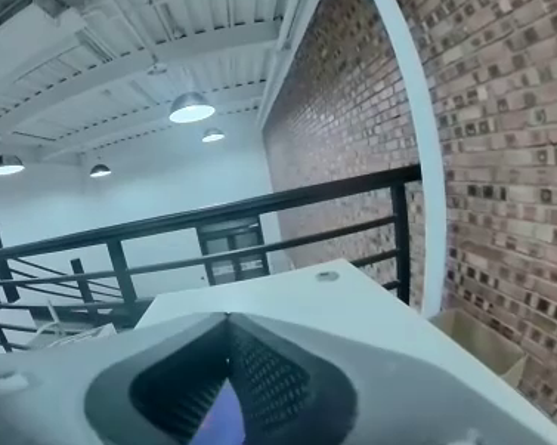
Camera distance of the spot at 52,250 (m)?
Depth: 0.80 m.
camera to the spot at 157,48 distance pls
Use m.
Maybe 1.95 m.
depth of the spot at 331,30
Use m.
The spot at 331,30 sits about 1.38 m away.
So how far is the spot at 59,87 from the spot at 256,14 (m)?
Roughly 2.73 m.
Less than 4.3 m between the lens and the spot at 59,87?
yes
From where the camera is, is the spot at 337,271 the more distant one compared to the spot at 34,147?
no
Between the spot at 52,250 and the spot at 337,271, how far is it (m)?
Close to 1.34 m.
